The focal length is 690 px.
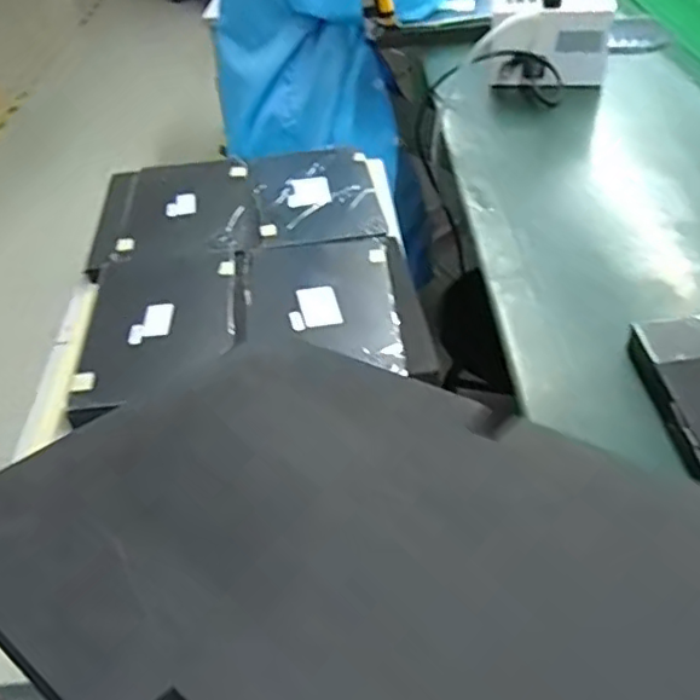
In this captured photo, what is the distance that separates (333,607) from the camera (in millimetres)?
298

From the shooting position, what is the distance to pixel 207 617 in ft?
0.934

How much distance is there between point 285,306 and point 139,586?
51.4 cm

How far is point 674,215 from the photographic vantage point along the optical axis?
750 millimetres

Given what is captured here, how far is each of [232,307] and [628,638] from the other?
23.01 inches

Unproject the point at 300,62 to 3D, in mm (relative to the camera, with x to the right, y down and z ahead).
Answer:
(-86, -499, 1191)

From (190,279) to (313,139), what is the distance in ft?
1.691

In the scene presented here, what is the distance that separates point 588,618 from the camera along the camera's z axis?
30.5cm

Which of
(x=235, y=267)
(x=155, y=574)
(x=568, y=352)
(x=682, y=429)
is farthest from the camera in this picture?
(x=235, y=267)

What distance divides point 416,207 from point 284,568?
3.393 ft

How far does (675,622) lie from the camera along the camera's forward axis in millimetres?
298

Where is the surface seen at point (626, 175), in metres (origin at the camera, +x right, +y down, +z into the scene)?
(0.321, -0.202, 0.808)

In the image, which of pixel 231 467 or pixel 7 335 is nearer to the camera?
pixel 231 467

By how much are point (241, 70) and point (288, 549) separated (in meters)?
1.091

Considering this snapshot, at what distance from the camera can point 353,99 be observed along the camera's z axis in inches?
49.96

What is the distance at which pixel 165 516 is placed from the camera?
331 mm

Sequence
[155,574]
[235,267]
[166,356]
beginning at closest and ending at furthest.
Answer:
[155,574] → [166,356] → [235,267]

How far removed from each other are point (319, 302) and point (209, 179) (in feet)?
1.171

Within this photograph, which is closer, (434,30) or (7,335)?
(434,30)

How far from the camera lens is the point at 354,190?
3.245ft

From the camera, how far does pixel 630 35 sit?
102.8cm

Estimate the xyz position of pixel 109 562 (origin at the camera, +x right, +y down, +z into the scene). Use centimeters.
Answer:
(-10.8, 9.5, 31.0)

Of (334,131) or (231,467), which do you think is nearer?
(231,467)
